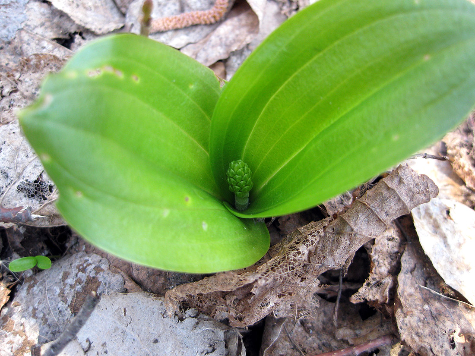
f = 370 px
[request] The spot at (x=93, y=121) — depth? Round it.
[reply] 6 centimetres
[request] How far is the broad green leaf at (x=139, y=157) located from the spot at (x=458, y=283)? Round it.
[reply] 9 centimetres
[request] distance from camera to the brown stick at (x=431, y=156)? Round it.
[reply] 11 centimetres
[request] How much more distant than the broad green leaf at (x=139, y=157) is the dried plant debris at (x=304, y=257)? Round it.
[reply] 2 centimetres
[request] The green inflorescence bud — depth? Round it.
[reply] 9 centimetres
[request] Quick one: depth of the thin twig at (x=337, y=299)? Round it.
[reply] 10 centimetres
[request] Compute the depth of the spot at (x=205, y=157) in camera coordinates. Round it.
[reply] 9 centimetres
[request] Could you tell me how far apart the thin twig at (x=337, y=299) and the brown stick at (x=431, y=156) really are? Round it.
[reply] 5 centimetres
